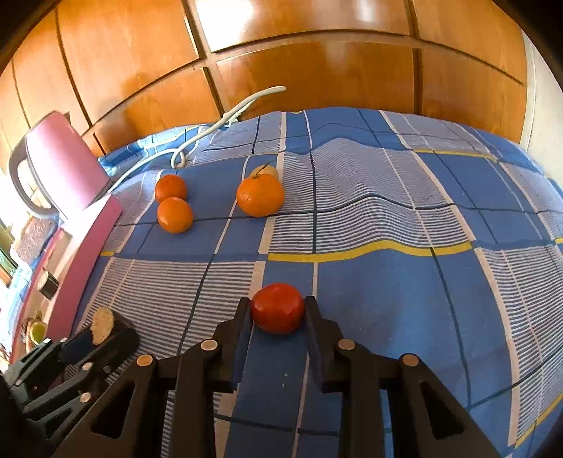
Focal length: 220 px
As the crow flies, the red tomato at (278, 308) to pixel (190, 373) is 5.6 centimeters.
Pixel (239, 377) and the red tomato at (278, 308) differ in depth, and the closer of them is pixel (239, 377).
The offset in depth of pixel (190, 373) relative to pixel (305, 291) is -7.1 centimeters.
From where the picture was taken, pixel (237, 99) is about 34.3 centimeters away.
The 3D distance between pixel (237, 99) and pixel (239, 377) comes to 43.4 centimeters.
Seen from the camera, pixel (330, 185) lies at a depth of 19.4 centimeters.
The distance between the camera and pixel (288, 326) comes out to 10.7 centimeters.
